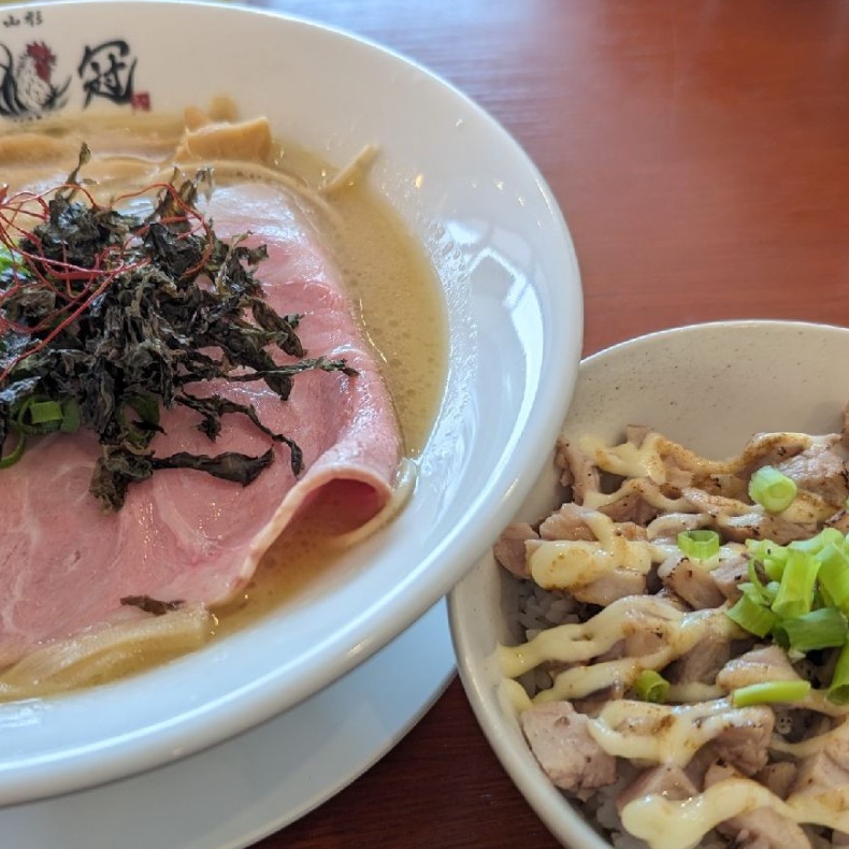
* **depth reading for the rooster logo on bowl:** 14.6 inches
